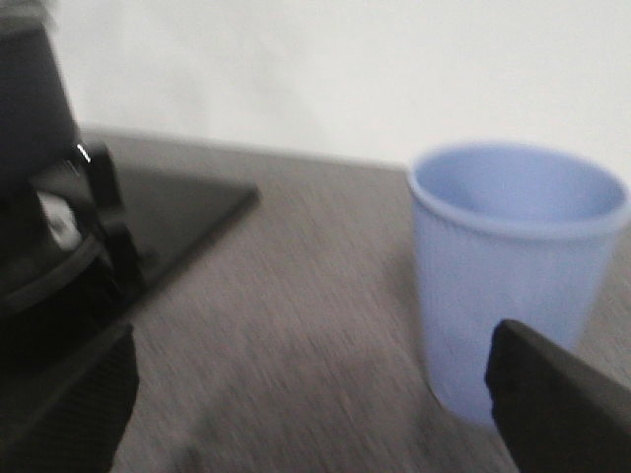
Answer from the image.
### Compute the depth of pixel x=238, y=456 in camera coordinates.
21.1 cm

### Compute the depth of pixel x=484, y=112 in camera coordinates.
42.9 cm

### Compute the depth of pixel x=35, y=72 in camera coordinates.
28.4 cm

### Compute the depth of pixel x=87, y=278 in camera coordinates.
32.3 cm

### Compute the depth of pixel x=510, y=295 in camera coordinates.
16.5 cm

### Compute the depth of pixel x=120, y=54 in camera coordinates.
54.6 cm

